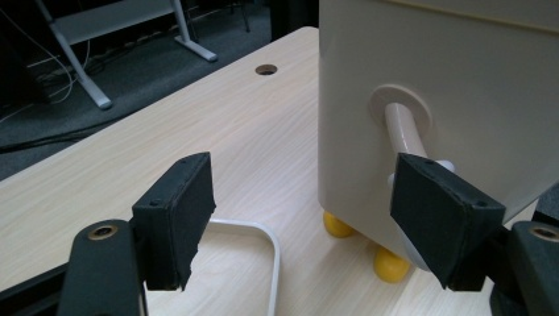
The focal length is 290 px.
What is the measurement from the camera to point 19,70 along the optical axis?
1340mm

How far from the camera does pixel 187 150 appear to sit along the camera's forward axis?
46.3 cm

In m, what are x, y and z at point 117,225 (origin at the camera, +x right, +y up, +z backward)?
(-0.038, -0.016, -0.067)

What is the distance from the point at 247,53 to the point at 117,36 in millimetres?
978

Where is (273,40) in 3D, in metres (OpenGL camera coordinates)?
(-0.039, 0.763, -1.842)

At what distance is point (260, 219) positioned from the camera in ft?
1.215

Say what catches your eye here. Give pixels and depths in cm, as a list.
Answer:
- yellow feet (392, 267): 30.4 cm
- curved white handle (405, 129): 14.5 cm

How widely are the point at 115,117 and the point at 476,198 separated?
1.780m

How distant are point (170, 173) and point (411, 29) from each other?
0.121 m

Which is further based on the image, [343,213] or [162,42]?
[162,42]

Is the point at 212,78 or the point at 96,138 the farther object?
the point at 212,78

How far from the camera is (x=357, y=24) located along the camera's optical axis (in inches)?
5.69

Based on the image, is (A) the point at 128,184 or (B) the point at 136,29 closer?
(A) the point at 128,184

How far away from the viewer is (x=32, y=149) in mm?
1394

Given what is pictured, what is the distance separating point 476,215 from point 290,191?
0.335 m

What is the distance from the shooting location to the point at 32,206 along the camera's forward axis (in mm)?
398

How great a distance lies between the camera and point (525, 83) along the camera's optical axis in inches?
4.60

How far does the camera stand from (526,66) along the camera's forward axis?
11.3 centimetres
